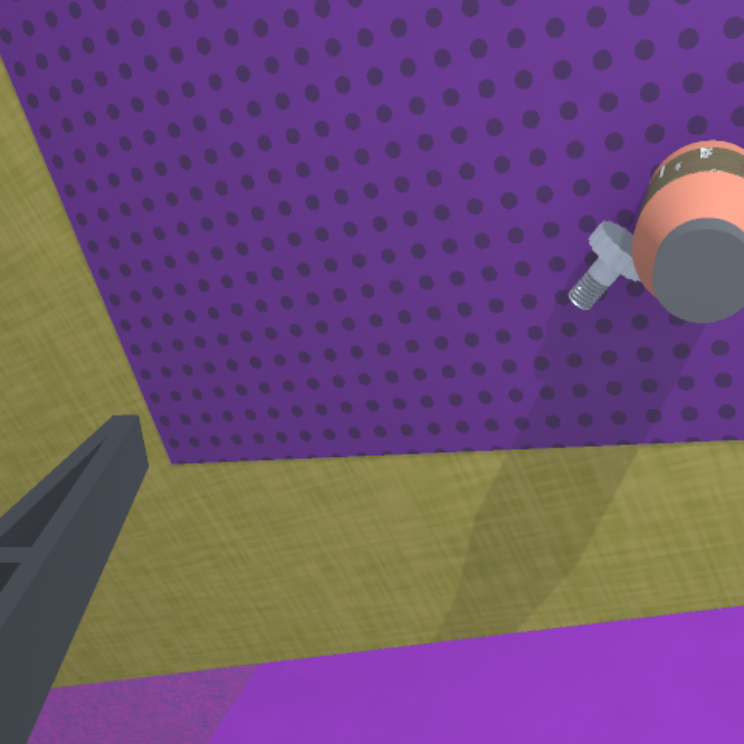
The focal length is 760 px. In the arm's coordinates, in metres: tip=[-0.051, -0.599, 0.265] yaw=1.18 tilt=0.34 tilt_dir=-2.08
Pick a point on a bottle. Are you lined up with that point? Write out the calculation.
Bottle: pixel (707, 231)
Going straight down, the gripper lands at: (659, 133)
Error right in the image ≈ 0.021 m
Error up in the image ≈ -0.011 m
Image right, in the arm's axes = (cos(yaw), sin(yaw)) = (cos(1.18), sin(1.18)) = (0.381, 0.925)
Image up, in the arm's axes = (-sin(yaw), cos(yaw)) = (-0.925, 0.381)
Move = error right × image right + error up × image up = 0.021 × (0.381, 0.925) + (-0.011) × (-0.925, 0.381) = (0.018, 0.015) m
New position = tip + move = (-0.051, -0.599) + (0.018, 0.015) = (-0.033, -0.584) m
Distance to move = √(0.018² + 0.015²) = 0.023 m
Lined up (within 0.02 m)? 0.023 ≥ 0.02, so no
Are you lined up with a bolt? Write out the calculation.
Bolt: pixel (608, 264)
Going straight down, the gripper lands at: (659, 133)
Error right in the image ≈ -0.012 m
Error up in the image ≈ -0.048 m
Image right, in the arm's axes = (cos(yaw), sin(yaw)) = (cos(1.18), sin(1.18)) = (0.381, 0.925)
Image up, in the arm's axes = (-sin(yaw), cos(yaw)) = (-0.925, 0.381)
Move = error right × image right + error up × image up = -0.012 × (0.381, 0.925) + (-0.048) × (-0.925, 0.381) = (0.040, -0.029) m
New position = tip + move = (-0.051, -0.599) + (0.040, -0.029) = (-0.011, -0.628) m
Distance to move = √(0.040² + (-0.029)²) = 0.049 m
Lined up (within 0.02 m)? 0.049 ≥ 0.02, so no
